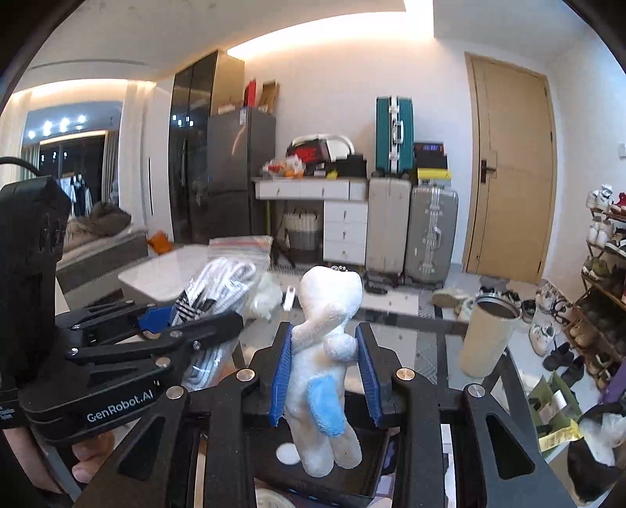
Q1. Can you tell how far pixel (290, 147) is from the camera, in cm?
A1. 204.5 centimeters.

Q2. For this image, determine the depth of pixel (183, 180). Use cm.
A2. 228.6 centimeters.

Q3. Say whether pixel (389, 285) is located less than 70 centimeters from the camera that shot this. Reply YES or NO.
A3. NO.

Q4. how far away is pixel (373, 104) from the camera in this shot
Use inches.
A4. 69.6 inches.

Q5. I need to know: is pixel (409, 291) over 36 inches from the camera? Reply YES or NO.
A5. YES.

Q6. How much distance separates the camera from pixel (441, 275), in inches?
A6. 64.0 inches.

